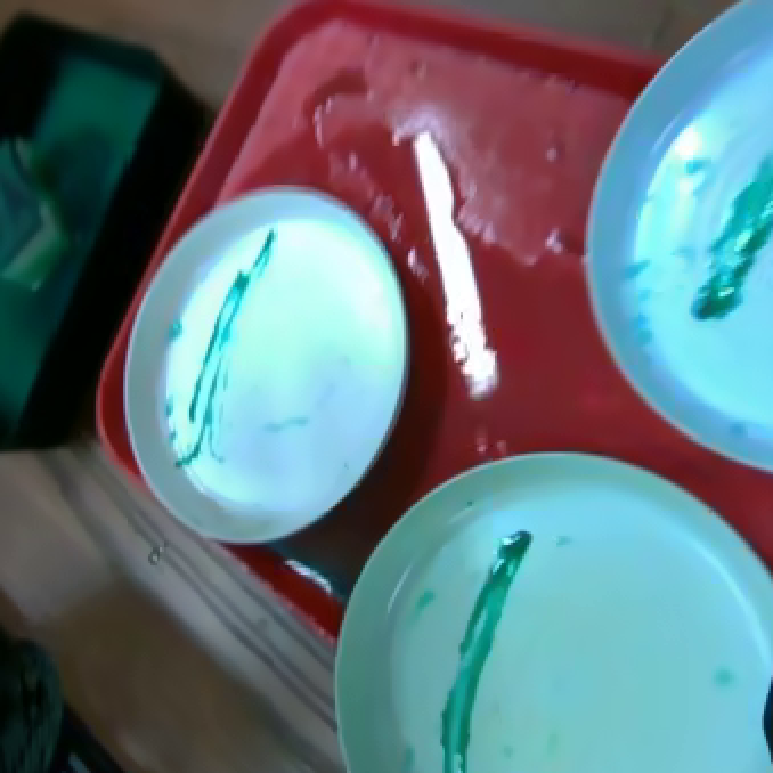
* **wrist-cam TCP alignment to the tray @ (370, 76):** Left by 1.0 inches, up by 2.7 inches
* **the white plate @ (644, 628) sideways distance from gripper:** Right by 3.6 inches
